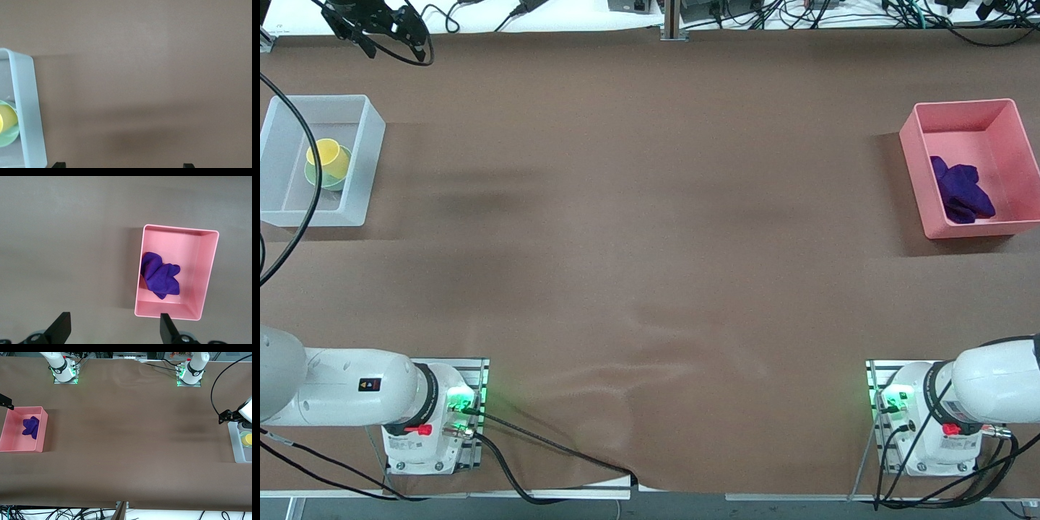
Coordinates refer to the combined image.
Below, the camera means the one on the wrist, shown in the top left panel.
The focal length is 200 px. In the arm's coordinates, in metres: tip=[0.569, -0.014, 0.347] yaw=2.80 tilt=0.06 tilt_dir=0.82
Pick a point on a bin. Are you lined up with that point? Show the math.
Bin: at (27, 110)
Where the gripper would land: (137, 96)
Offset right in the image ≈ -0.256 m
Offset up in the image ≈ -0.020 m
Image right, in the arm's axes = (cos(yaw), sin(yaw)) = (cos(2.80), sin(2.80)) = (-0.942, 0.335)
Image up, in the arm's axes = (-sin(yaw), cos(yaw)) = (-0.335, -0.942)
Move = offset right × image right + offset up × image up = -0.256 × (-0.942, 0.335) + (-0.020) × (-0.335, -0.942) = (0.248, -0.067) m
Goal = tip + move = (0.569, -0.014) + (0.248, -0.067) = (0.817, -0.081) m
Distance to move = √(0.248² + (-0.067)²) = 0.257 m
Lined up (within 0.02 m)? 0.257 ≥ 0.02, so no
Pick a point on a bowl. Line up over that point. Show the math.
Bowl: at (5, 139)
Where the gripper would land: (137, 96)
Offset right in the image ≈ -0.324 m
Offset up in the image ≈ -0.094 m
Image right, in the arm's axes = (cos(yaw), sin(yaw)) = (cos(2.80), sin(2.80)) = (-0.942, 0.335)
Image up, in the arm's axes = (-sin(yaw), cos(yaw)) = (-0.335, -0.942)
Move = offset right × image right + offset up × image up = -0.324 × (-0.942, 0.335) + (-0.094) × (-0.335, -0.942) = (0.337, -0.020) m
Goal = tip + move = (0.569, -0.014) + (0.337, -0.020) = (0.906, -0.034) m
Distance to move = √(0.337² + (-0.020)²) = 0.338 m
Lined up to begin with (within 0.02 m)? 0.338 ≥ 0.02, so no
